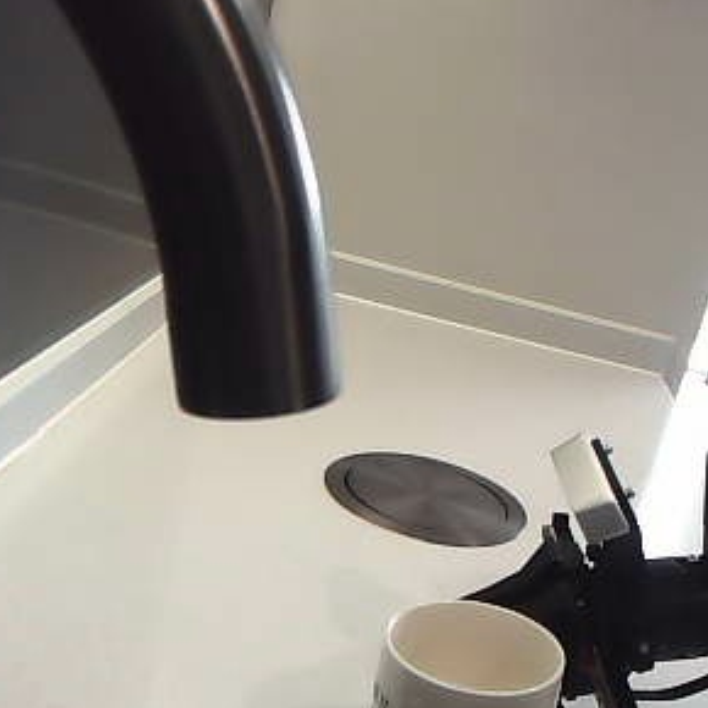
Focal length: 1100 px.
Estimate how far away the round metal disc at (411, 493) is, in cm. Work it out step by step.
Real size ≈ 16.4 cm
Edge pixels: (328, 470), (523, 526)
Size in the image = √((523 - 328)² + (526 - 470)²) = 203 px
Depth = focal length · real size / size in the image = 1100 · 16.4 / 203 = 88.9 cm
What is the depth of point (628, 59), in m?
1.335
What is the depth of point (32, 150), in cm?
73.2
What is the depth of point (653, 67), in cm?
133.8
